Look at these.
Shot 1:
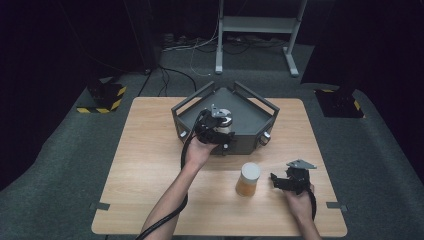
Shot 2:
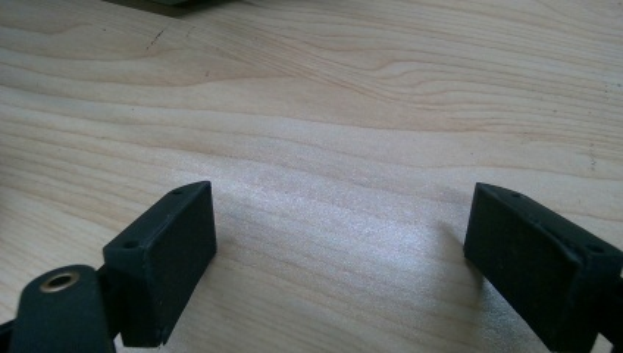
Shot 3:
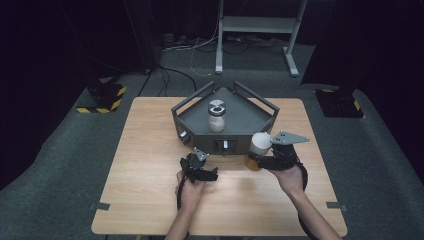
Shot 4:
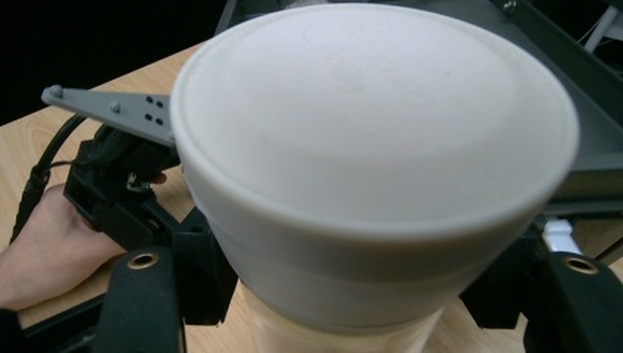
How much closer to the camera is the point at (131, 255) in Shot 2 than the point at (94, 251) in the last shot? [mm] 144
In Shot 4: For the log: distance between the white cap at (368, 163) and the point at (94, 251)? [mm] 225
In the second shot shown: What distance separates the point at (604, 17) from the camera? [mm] 184
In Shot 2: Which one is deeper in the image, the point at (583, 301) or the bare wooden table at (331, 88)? bare wooden table at (331, 88)
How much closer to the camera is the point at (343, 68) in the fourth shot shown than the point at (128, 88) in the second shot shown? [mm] 111
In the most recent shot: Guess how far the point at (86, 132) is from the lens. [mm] 336
